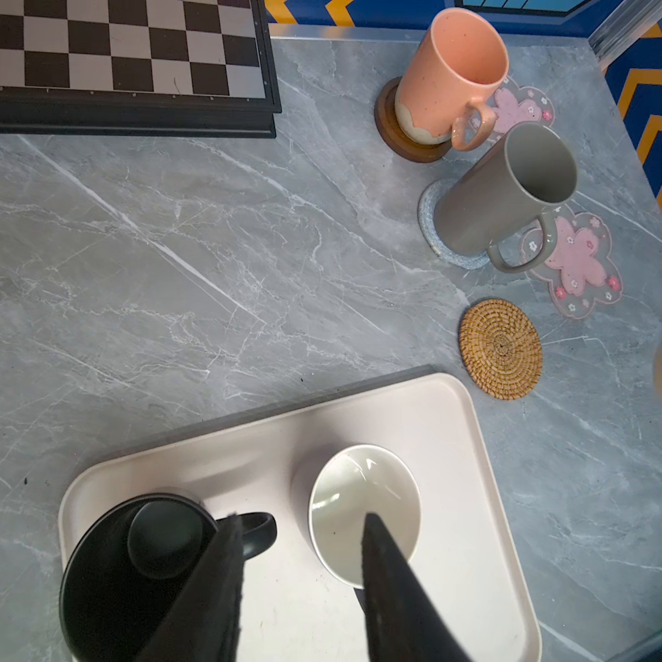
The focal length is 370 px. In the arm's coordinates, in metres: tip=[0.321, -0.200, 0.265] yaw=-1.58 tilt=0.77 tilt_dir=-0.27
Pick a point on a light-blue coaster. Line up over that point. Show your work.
Light-blue coaster: at (436, 230)
Where the gripper would land: (230, 467)
Offset right in the image ≈ 0.223 m
Offset up in the image ≈ 0.238 m
Image right, in the arm's axes = (cos(yaw), sin(yaw)) = (cos(-1.58), sin(-1.58)) = (-0.009, -1.000)
Image up, in the arm's axes = (-sin(yaw), cos(yaw)) = (1.000, -0.009)
Move = offset right × image right + offset up × image up = 0.223 × (-0.009, -1.000) + 0.238 × (1.000, -0.009) = (0.236, -0.225) m
New position = tip + move = (0.321, -0.200) + (0.236, -0.225) = (0.557, -0.425) m
Distance to move = √(0.236² + (-0.225)²) = 0.326 m
Lined up before moving (within 0.02 m)? 0.326 ≥ 0.02, so no
